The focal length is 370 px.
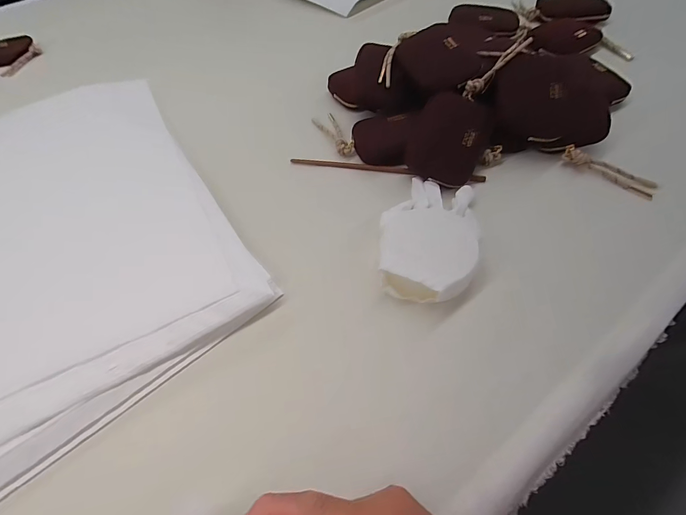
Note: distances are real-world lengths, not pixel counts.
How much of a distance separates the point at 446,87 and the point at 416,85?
0.132 ft

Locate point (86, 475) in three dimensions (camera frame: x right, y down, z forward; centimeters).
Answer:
(-20.5, 17.4, 29.6)

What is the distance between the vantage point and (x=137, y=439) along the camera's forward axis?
1.018 feet

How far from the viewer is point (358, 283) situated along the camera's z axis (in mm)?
369

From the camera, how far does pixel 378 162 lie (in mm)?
473

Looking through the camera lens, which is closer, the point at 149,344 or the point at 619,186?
the point at 149,344

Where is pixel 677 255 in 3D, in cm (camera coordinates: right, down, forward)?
(33.8, -0.2, 37.4)

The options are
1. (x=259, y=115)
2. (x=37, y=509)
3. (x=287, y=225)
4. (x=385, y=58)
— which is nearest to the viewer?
(x=37, y=509)

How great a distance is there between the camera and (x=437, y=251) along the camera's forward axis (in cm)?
35.6

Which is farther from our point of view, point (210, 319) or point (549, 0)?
point (549, 0)

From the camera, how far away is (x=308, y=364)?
338mm

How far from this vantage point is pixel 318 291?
0.372 m

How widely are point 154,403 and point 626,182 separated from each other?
1.792 feet

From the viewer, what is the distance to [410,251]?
14.15 inches

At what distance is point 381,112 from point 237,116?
0.232 metres

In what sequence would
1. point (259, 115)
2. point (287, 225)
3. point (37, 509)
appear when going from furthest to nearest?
point (259, 115), point (287, 225), point (37, 509)

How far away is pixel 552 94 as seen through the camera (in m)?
0.444

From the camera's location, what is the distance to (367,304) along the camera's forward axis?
357 millimetres

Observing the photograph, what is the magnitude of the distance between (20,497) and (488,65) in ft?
2.097

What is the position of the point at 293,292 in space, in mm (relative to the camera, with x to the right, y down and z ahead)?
(-50, 35, 374)

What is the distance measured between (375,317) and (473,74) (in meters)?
0.342

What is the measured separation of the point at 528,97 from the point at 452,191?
155mm

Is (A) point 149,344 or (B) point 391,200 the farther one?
(B) point 391,200
